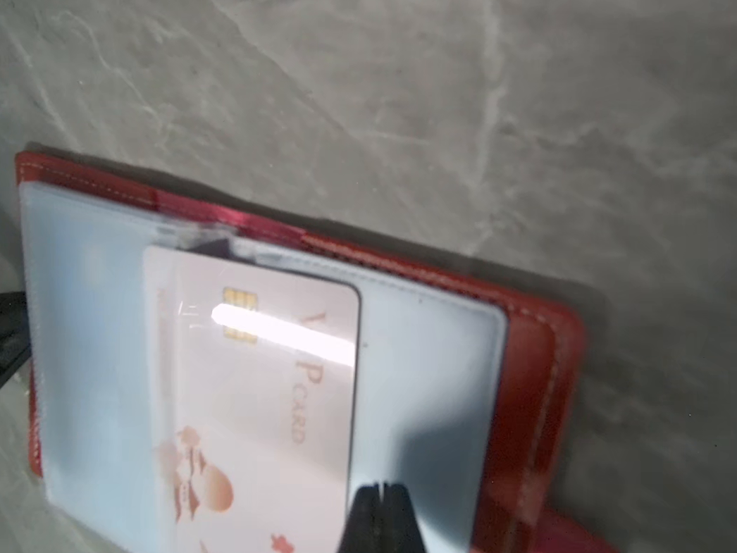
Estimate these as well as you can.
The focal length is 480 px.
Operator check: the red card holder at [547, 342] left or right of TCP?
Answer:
It's right for the red card holder.
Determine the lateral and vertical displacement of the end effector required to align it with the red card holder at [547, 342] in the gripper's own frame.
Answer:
You'd move 3.2 centimeters to the right and 3.3 centimeters up.
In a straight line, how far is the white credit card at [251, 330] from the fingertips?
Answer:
The gap is 4.3 centimeters.
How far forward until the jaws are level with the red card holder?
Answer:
About 0.7 centimeters, forward only.
